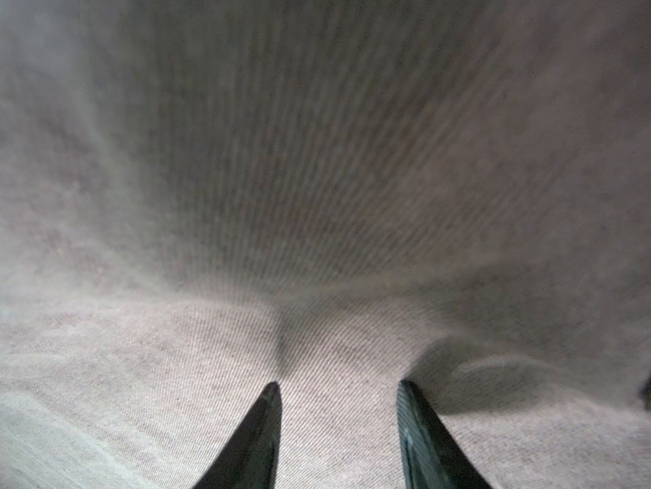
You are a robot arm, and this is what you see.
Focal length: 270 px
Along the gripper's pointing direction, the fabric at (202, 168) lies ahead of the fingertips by 1.4 centimeters.
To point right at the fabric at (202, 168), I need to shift 3.6 centimeters left and 7.0 centimeters up.
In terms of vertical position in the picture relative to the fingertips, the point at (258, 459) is further down.
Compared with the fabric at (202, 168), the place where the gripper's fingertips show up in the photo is lower.
